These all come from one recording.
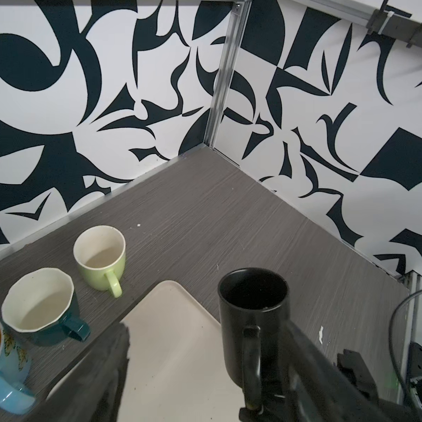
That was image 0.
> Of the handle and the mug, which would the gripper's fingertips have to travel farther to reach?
the mug
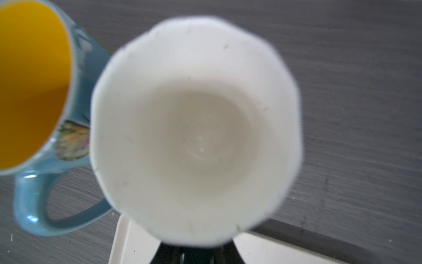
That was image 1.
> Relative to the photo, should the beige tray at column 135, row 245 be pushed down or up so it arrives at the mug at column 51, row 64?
up
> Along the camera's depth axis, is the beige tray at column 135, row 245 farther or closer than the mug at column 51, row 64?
farther
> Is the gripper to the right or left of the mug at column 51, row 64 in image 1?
right
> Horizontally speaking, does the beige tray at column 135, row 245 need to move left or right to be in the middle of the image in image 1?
right
